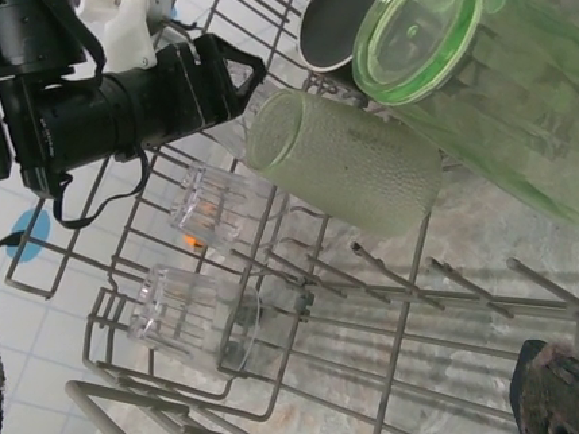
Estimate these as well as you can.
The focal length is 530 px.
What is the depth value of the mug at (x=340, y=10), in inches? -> 13.8 in
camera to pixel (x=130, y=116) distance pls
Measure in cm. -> 34.6 cm
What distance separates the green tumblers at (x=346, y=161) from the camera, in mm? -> 323 mm
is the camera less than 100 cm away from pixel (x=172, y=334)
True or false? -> true
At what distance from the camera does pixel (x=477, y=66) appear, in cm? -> 19.4 cm
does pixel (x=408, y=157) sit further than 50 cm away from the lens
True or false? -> false
